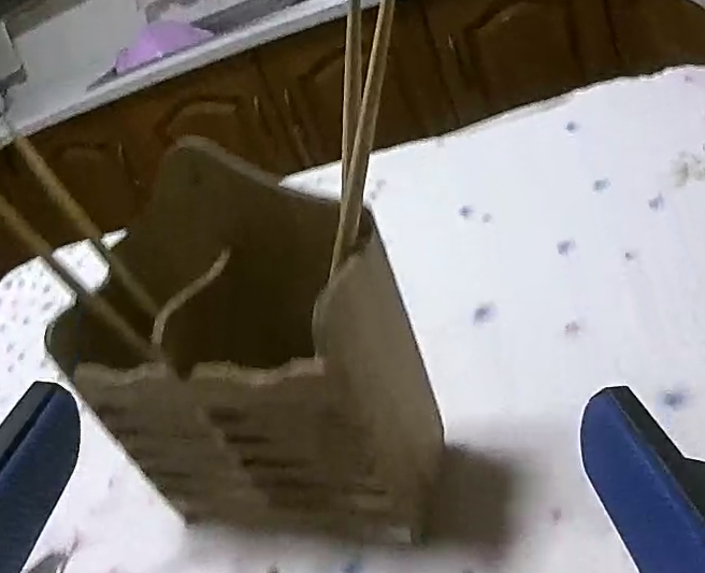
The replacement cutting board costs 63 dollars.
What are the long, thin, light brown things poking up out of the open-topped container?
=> Thin sticks, like chopsticks or skewers
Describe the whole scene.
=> A brown, open-topped holder with a wavy rim stands on a white surface patterned with small coloured spots, with several thin sticks rising from it. Behind it are dark brown cabinets with a pale countertop above, where something purple sits. The two blue and black fingers of a gripper reach in from the lower left and right.
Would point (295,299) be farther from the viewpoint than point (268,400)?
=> Yes
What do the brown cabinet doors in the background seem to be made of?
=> They seem to be made of wood.
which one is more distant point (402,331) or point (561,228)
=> point (561,228)
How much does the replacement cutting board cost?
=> The replacement cutting board costs 63 dollars.
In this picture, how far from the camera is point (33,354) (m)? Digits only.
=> 0.554
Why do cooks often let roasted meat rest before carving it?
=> Resting helps the meat hold on to its juices when it is cut.
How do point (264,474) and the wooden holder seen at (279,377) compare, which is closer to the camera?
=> wooden holder seen at (279,377)
